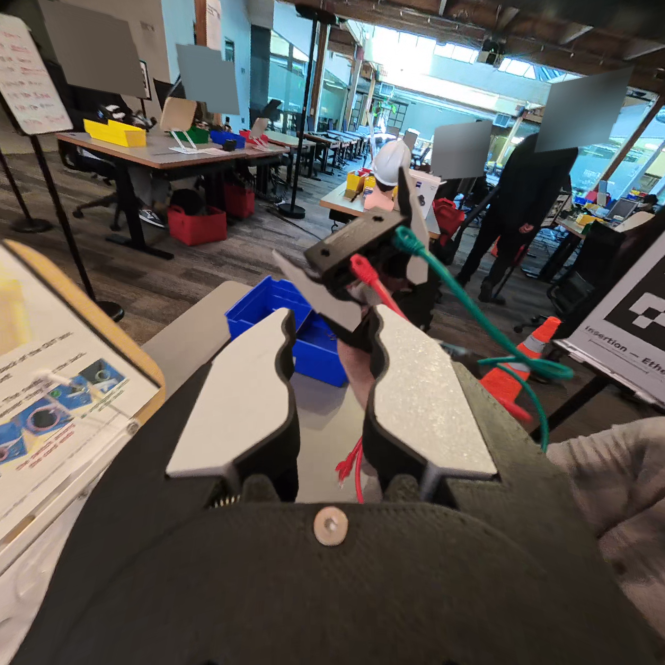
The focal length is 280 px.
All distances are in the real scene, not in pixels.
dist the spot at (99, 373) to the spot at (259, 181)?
439.1 centimeters.
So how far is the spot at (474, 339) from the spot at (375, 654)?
257.3 centimeters.
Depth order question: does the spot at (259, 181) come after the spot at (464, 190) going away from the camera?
Yep.
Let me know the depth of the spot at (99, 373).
29.2 centimeters.
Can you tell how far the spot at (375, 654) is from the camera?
3.7 centimeters.
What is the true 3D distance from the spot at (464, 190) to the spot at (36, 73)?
289.7 centimeters.
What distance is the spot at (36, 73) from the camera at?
104.2 centimeters.
